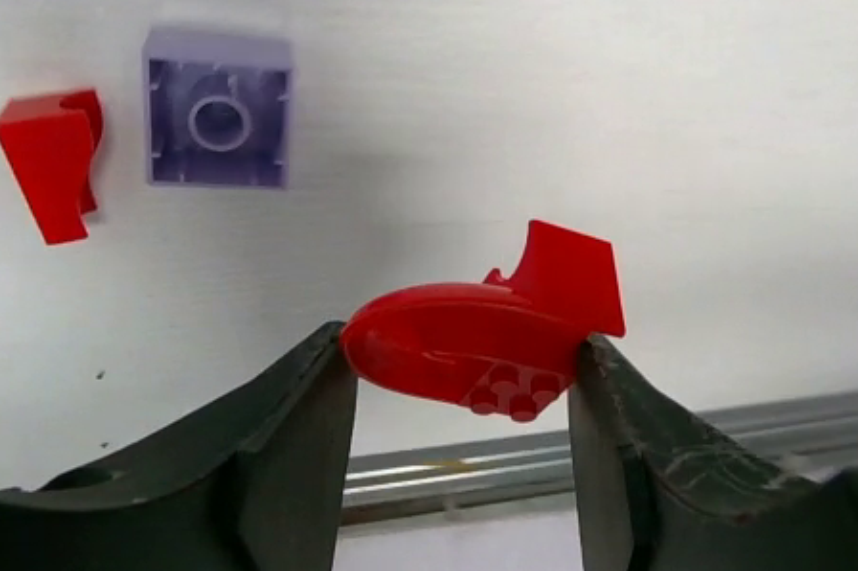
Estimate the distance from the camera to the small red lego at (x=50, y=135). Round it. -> About 17 centimetres
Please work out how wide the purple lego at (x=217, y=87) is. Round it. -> About 3 centimetres
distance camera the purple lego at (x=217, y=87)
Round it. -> About 17 centimetres
